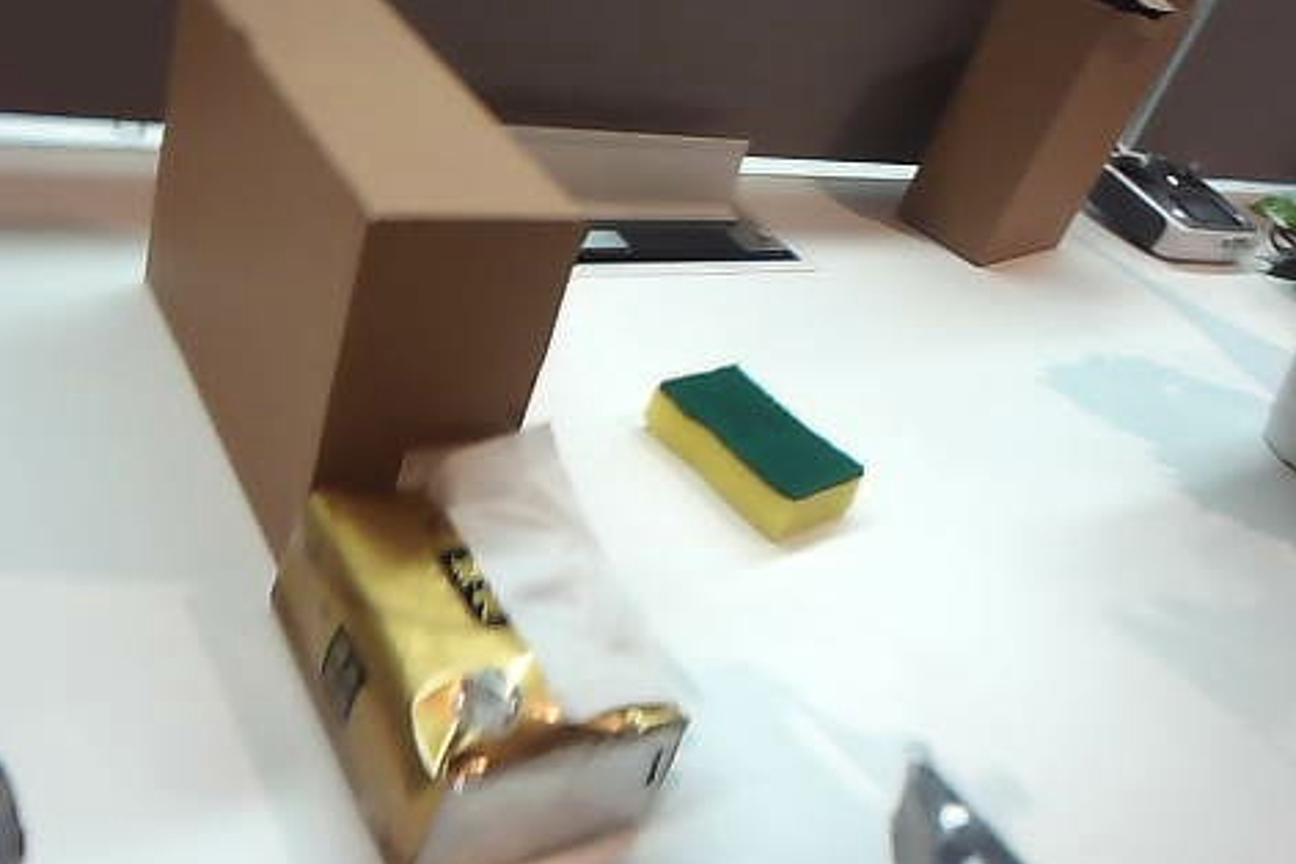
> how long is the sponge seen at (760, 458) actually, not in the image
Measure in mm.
That's around 114 millimeters.
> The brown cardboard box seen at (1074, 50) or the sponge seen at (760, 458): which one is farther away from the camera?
The brown cardboard box, it's more distant.
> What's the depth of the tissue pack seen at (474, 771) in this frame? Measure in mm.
It's 390 millimeters away.
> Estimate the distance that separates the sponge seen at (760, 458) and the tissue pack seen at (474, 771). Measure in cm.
Best guess: 30 centimeters.
